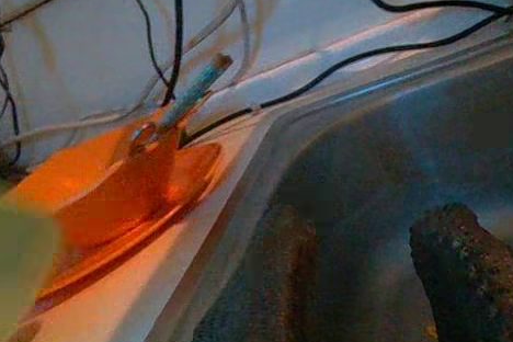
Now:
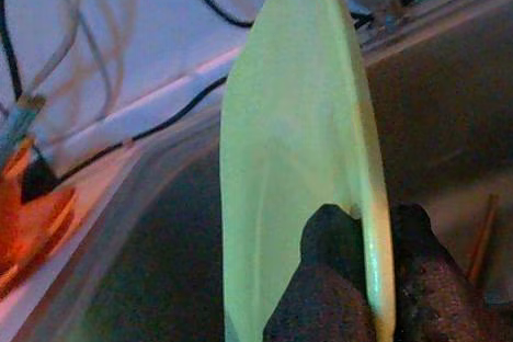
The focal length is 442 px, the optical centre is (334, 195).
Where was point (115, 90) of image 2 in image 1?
[250, 60]
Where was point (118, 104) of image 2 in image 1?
[250, 73]
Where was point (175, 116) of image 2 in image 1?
[301, 89]
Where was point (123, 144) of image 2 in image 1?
[252, 109]
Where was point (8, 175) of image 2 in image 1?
[180, 124]
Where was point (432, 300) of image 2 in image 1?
on the gripper
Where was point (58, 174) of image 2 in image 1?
[189, 131]
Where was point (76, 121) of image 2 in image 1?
[211, 84]
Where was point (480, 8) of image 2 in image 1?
out of view
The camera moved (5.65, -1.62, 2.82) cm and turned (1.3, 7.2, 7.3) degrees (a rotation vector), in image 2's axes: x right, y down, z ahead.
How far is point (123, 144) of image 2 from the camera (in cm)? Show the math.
Same point in image 1: (252, 109)
Lens distortion: small
With the camera's turn undone = (252, 109) rotated by (-1.3, -7.2, -7.3) degrees = (183, 132)
Shift in x = 183 - 123 = 60 px
Pixels from centre = 183 - 334 = -151 px
Depth = (focal length * move right - pixels from centre * move ahead) / shift = (442 * 5.65 - (-151) * 2.82) / 60 = (2497.3 - (-425.82)) / 60 = 2923.12 / 60 = 48.7 cm
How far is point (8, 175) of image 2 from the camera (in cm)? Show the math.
Same point in image 1: (180, 124)
Lens distortion: small
With the camera's turn undone = (180, 124) rotated by (-1.3, -7.2, -7.3) degrees = (107, 155)
Shift in x = 107 - 8 = 99 px
Pixels from centre = 107 - 334 = -227 px
Depth = (focal length * move right - pixels from centre * move ahead) / shift = (442 * 5.65 - (-227) * 2.82) / 99 = (2497.3 - (-640.14)) / 99 = 3137.44 / 99 = 31.7 cm
